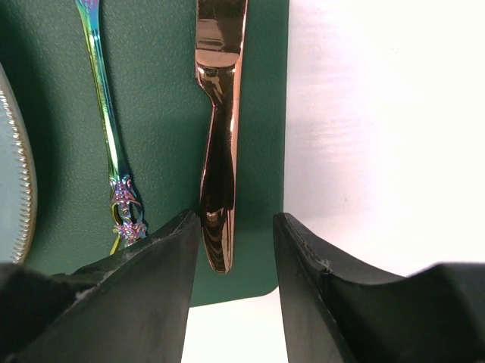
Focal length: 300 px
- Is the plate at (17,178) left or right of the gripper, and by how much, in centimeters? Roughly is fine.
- Left 8 centimeters
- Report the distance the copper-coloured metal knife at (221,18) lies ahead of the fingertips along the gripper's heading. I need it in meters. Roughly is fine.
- 0.04 meters
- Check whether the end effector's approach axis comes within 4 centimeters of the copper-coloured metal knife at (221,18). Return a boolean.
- False
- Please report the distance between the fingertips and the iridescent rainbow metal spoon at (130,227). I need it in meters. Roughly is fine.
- 0.05 meters
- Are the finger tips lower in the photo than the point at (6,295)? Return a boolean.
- False
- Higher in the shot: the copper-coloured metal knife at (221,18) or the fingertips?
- The copper-coloured metal knife at (221,18)
